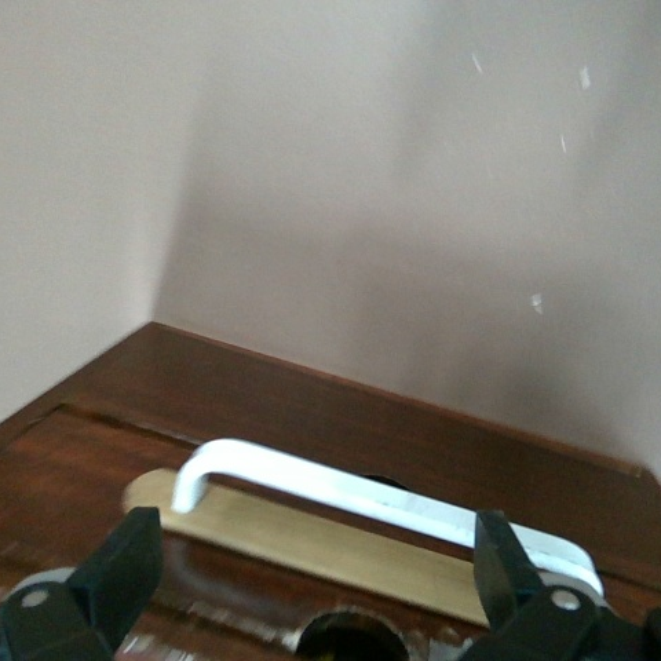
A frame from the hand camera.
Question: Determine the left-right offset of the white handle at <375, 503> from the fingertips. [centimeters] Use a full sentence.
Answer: Centering the tool tip on the white handle at <375, 503> calls for a sideways translation of 1.9 centimeters to the right.

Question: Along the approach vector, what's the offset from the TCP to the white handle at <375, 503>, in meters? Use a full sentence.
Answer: Projected onto the approach axis, the distance from the fingertips to the white handle at <375, 503> comes to 0.034 meters.

